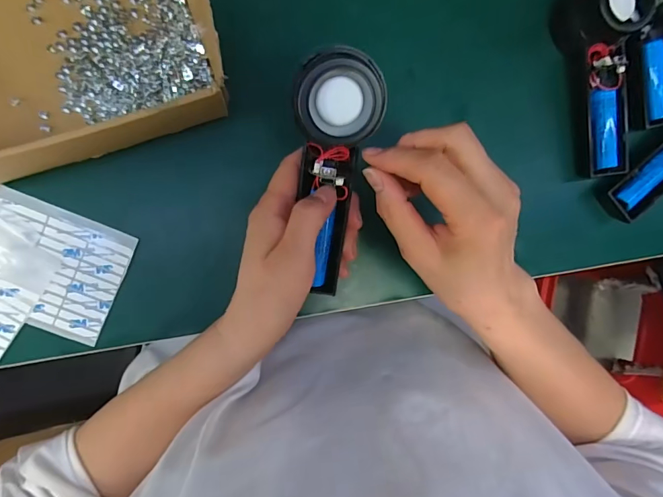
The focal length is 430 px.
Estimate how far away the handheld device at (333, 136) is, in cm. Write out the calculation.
Opposite edges: (333, 46), (333, 296)
Physical size ≈ 16.3 cm
Size in pixels = 296 − 46 = 250 px
Distance = focal length × physical size / size in pixels = 430 × 16.3 / 250 = 28.0 cm
